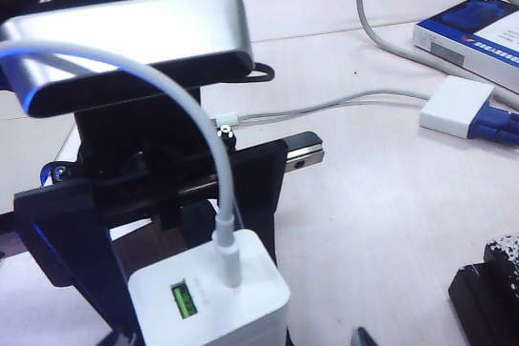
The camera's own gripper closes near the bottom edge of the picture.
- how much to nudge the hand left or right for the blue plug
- right 16.6cm
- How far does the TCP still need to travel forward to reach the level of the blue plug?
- 24.2cm
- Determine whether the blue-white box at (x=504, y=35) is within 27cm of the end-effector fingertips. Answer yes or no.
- no
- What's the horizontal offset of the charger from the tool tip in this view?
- left 1.2cm
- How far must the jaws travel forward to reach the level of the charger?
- 2.8cm
